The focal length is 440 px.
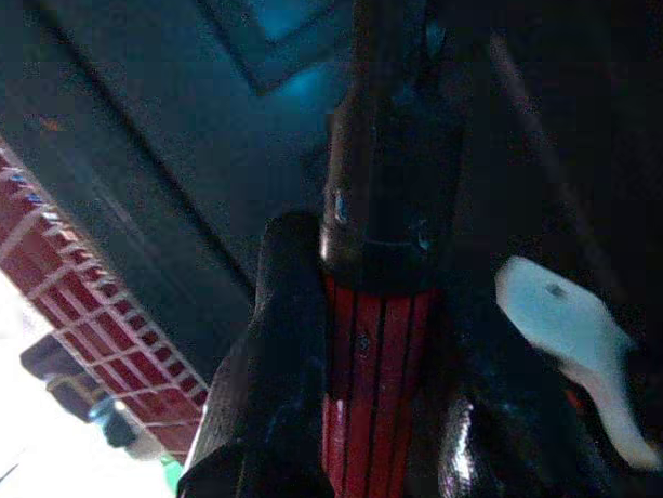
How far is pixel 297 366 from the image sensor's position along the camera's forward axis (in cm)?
6.3

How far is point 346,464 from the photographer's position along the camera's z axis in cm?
8.7

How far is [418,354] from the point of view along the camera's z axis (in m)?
0.07

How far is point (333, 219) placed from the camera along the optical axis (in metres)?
0.07

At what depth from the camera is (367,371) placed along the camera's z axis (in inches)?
3.08

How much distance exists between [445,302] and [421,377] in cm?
1.6

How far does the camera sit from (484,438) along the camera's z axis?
59 mm

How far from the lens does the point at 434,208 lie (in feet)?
0.20

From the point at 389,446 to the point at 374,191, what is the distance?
50 mm

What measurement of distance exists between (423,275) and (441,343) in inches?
0.45

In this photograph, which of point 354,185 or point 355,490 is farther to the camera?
point 355,490

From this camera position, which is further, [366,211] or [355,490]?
[355,490]

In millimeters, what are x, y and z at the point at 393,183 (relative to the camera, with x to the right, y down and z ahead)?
(9, -9, 62)

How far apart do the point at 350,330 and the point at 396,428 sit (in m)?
0.02

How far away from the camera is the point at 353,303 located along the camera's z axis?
7.4 cm

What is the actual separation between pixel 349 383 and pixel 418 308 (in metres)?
0.02

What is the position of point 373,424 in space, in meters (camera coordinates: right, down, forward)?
(0.008, 0.033, 0.082)

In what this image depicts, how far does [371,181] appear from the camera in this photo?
0.06 metres

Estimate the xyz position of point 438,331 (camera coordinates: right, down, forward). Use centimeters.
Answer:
(1.7, 1.3, 7.0)
